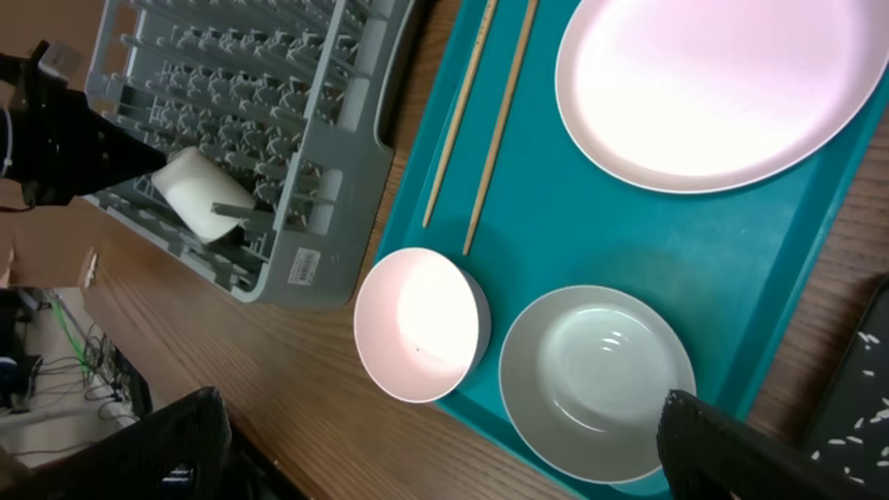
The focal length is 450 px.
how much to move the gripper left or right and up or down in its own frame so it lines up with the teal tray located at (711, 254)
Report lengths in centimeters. It's 17.6 centimeters right and 5.4 centimeters down.
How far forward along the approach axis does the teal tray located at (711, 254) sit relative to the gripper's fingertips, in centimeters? 19.3 centimeters more.
